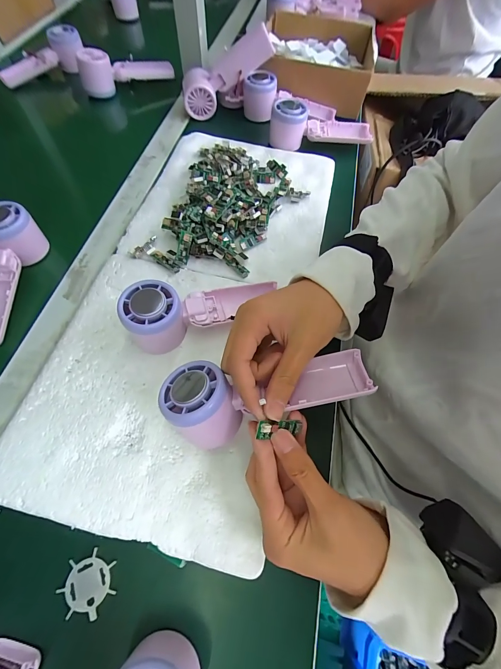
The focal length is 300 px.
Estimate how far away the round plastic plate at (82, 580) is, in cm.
23.1
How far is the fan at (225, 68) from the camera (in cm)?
49.6
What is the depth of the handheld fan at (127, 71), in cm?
54.5
